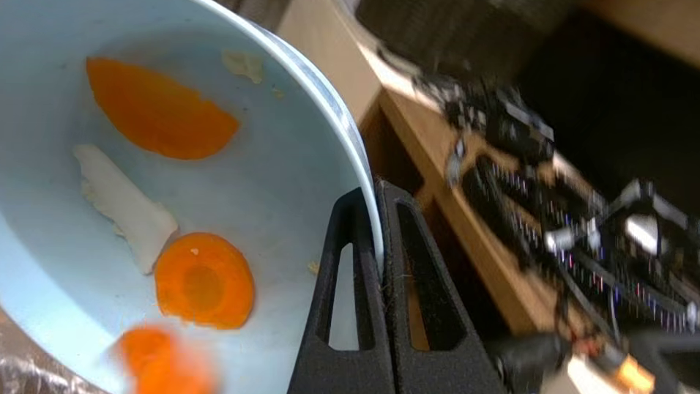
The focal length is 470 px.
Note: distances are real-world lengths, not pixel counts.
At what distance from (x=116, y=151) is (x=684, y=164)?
0.750 m

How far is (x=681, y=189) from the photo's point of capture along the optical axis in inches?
26.01

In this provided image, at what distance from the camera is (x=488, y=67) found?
0.720 meters

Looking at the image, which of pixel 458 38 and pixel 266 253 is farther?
pixel 458 38

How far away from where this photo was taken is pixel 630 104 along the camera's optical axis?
0.770m

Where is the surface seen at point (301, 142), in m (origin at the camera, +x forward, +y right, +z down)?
(0.137, -0.014, -0.016)

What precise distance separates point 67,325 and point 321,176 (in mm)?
90

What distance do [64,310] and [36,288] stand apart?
10 mm

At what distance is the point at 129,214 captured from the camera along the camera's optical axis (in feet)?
0.502

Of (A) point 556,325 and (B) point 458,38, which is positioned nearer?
(A) point 556,325

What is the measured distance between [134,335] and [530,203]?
36.6 cm

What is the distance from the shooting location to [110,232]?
6.09 inches

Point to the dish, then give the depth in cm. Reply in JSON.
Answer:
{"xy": [47, 137], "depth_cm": 13.7}

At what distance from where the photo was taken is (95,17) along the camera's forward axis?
11.4 centimetres

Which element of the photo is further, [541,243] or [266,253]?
[541,243]

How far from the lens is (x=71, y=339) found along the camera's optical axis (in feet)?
0.451

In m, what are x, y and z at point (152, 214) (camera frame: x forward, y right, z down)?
(0.152, -0.065, 0.006)

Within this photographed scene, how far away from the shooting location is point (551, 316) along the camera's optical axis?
1.014 ft
